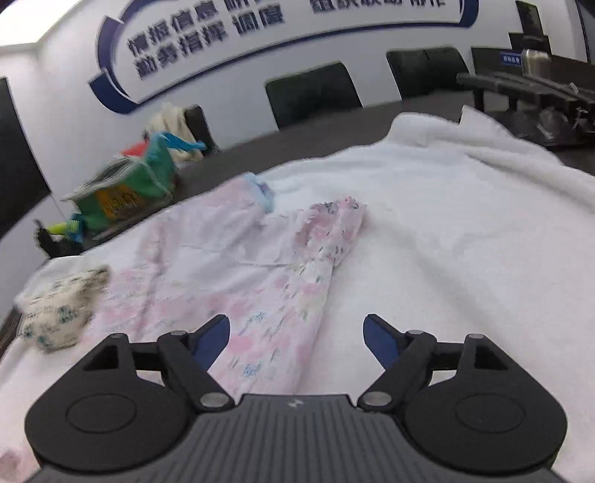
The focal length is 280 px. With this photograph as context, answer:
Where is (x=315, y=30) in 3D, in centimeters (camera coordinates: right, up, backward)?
(15.3, 197.4, -187.6)

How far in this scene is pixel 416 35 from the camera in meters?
1.870

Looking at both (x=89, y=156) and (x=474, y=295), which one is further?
(x=89, y=156)

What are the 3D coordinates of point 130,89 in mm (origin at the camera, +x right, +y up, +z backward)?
(-1620, 1572, -1965)

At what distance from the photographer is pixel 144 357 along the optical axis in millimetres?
78

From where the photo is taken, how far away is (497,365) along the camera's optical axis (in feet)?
0.213

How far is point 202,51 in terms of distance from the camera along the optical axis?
6.227ft

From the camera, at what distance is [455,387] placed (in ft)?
0.178

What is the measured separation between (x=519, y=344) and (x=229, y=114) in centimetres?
263.3

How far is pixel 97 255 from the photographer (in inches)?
20.79

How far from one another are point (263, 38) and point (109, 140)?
1.810 metres

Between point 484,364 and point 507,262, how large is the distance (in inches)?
9.29

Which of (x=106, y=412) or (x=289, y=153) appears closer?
(x=106, y=412)

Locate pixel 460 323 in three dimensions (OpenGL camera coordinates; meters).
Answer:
(0.142, -0.062, -0.207)

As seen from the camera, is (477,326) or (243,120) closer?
(477,326)

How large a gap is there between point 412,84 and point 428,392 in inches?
62.30

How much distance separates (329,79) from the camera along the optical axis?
137.5 cm

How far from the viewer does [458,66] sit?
1143mm

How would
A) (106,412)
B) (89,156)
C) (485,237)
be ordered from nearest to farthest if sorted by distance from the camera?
(106,412) < (485,237) < (89,156)

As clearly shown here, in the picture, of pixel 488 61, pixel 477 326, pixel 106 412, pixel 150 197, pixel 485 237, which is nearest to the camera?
pixel 106 412

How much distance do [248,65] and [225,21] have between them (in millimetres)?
515

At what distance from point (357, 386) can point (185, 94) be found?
2.706 meters

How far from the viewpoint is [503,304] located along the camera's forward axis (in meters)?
0.203
